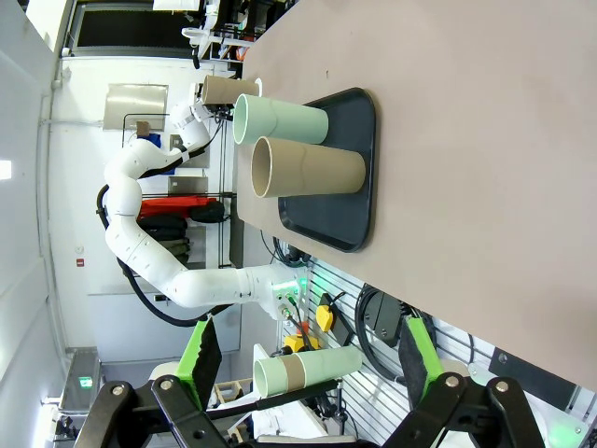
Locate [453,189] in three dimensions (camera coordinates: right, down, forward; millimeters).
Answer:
(177, -49, 358)

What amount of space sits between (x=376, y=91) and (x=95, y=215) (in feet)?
14.24

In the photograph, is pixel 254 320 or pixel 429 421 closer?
pixel 429 421

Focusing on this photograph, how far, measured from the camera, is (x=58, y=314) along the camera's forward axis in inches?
146.45

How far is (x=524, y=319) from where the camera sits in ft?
0.90

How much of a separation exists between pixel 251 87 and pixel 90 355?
185.84 inches

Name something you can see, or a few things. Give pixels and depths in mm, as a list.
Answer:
- table [485,140]: 312 mm
- tray [326,217]: 610 mm
- mint cup [281,122]: 541 mm

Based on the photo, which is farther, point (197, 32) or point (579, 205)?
point (197, 32)

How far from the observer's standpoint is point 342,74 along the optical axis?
54.3cm

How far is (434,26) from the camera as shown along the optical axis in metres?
0.35

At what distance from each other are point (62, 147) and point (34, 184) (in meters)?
0.64

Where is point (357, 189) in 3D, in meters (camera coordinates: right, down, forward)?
(0.091, -0.067, 0.519)

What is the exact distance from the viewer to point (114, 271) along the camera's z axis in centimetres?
402.4

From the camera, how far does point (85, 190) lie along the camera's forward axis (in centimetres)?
372.3

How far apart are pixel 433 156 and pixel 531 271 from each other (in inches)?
7.15

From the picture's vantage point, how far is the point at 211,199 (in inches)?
163.61

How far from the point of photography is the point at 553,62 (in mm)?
222

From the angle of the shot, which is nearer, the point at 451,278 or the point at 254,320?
the point at 451,278
